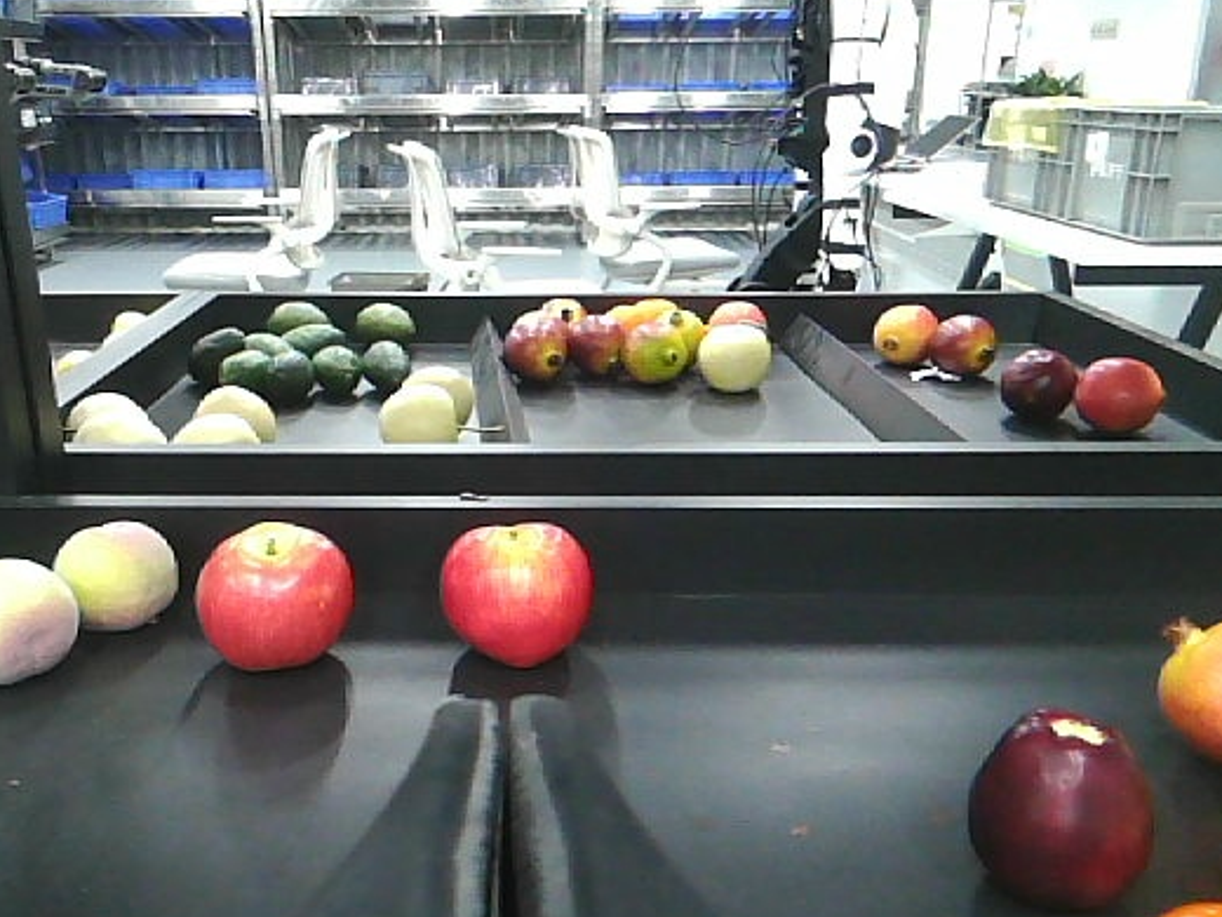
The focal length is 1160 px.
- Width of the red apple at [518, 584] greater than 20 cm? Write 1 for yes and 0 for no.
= 0
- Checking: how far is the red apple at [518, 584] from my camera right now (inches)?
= 28.4
